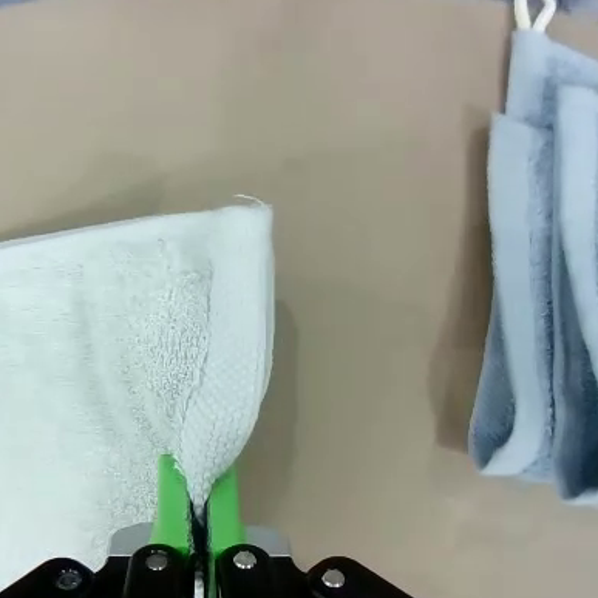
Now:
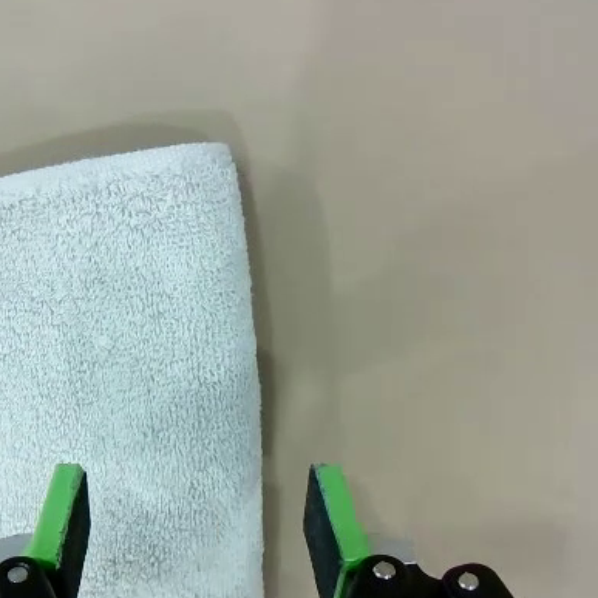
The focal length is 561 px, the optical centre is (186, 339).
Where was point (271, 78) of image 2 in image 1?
out of view
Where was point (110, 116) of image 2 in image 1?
out of view
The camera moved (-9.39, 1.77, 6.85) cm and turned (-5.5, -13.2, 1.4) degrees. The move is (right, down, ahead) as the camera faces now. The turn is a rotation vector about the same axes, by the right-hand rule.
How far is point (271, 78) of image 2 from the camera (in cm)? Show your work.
Same point in image 1: out of view, so can't triangulate
Estimated depth ≈ 15.1 cm
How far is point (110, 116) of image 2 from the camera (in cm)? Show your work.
Same point in image 1: out of view, so can't triangulate
Estimated depth ≈ 16.5 cm
